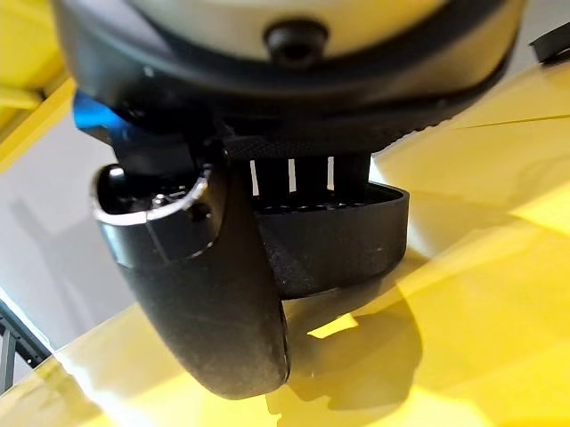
### Depth of the surface at <465, 235> from the viewer? Use cm.
13.5 centimeters

### Measure how far the surface at <463, 228> and the surface at <278, 244> are from each other. Use cm.
10.8 centimeters

### The surface at <255, 267> is how far from the surface at <468, 339>? Use cm.
7.7 centimeters

### If you measured straight from the surface at <398, 278> to the surface at <145, 112> with a ruler, what would you get? Use cm.
12.4 centimeters

### Find which of the surface at <278, 244> and the surface at <255, 267> lies farther from the camera.
the surface at <278, 244>

### ok so the surface at <468, 339> and the surface at <398, 278>, which one is further away from the camera in this shot
the surface at <398, 278>

